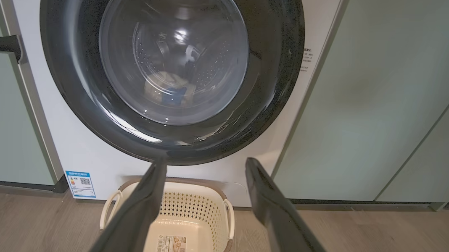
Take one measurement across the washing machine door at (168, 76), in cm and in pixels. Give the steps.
Physical size ~ 46.2 cm
Opposite edges: (52, 76), (297, 76)
Size in pixels = 297 - 52 = 245 px
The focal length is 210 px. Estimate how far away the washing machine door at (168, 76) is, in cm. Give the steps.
Distance from the camera = focal length * physical size / size in pixels = 210 * 46.2 / 245 = 39.6 cm
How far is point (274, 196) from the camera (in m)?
0.07
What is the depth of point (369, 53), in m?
0.41
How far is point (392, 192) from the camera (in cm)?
68.9
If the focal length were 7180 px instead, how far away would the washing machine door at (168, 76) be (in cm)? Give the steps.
Distance from the camera = focal length * physical size / size in pixels = 7180 * 46.2 / 245 = 1353.9 cm
